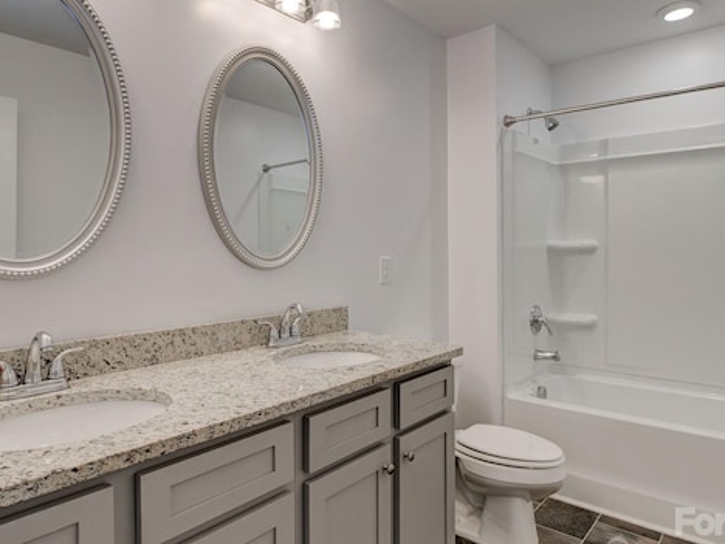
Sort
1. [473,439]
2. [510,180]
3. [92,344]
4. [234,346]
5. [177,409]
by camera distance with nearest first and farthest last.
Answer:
[177,409] → [92,344] → [234,346] → [473,439] → [510,180]

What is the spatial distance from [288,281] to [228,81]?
728mm

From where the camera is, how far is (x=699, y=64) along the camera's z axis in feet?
9.26

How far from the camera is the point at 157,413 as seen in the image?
3.73 feet

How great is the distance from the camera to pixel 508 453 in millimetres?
2061

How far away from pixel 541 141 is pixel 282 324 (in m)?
2.11

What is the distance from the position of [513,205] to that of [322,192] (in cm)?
125

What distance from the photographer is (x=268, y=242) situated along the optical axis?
1784 millimetres

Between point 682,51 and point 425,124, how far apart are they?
1.55 meters

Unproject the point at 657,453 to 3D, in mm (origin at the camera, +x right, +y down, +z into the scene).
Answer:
(1291, 795, 2277)

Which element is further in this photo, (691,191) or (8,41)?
(691,191)

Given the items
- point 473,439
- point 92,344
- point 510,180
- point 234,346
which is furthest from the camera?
point 510,180

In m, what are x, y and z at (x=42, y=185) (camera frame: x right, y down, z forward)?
(-0.81, -0.22, 1.23)

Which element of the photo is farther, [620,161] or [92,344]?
[620,161]

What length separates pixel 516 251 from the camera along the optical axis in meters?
2.81

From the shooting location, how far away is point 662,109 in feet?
9.69

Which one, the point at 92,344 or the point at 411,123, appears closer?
the point at 92,344

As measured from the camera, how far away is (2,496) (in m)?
0.69

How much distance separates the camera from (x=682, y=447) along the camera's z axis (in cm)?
222

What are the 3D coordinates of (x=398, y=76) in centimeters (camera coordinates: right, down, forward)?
(17, -94, 241)

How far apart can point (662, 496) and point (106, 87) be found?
8.75ft

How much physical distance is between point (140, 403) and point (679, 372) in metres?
2.85

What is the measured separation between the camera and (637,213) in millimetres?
2990
